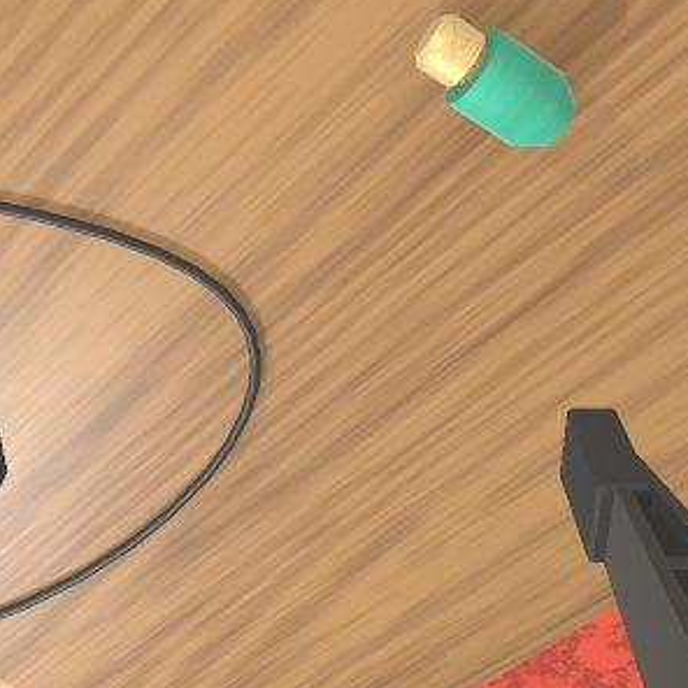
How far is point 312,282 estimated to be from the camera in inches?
10.20

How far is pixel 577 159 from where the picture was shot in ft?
0.782

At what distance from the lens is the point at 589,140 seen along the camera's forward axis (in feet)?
0.772

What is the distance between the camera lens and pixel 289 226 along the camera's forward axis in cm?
24.9

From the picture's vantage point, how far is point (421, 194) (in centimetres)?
24.4

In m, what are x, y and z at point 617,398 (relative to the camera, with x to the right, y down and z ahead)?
(0.087, 0.016, 0.283)

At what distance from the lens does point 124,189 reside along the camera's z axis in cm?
24.2

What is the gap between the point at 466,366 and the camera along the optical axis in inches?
10.86

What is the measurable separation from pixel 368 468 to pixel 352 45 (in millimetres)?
143

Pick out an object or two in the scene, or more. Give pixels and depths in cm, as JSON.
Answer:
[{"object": "plug", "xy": [496, 82], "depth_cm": 20.4}]

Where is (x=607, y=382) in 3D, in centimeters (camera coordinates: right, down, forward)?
(8.3, 1.1, 27.9)

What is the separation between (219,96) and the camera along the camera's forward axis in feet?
0.746
